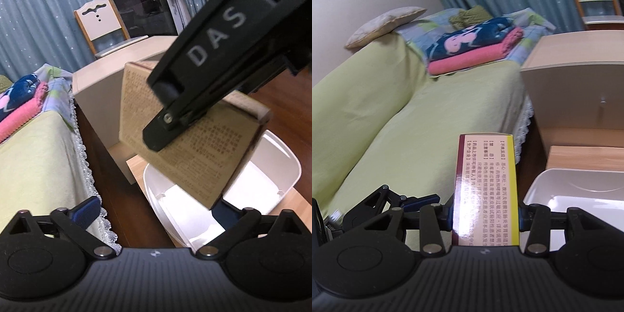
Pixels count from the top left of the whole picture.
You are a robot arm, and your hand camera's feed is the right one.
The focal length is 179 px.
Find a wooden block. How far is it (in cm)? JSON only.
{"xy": [596, 158], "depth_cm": 43.6}
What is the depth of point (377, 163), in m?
0.539
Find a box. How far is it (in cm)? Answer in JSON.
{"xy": [486, 189], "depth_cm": 10.5}
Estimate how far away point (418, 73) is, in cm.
94.6
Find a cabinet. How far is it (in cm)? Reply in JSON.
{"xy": [596, 72], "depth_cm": 30.1}
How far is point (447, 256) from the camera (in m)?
0.053
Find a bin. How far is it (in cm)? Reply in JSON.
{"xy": [596, 178], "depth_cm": 32.3}
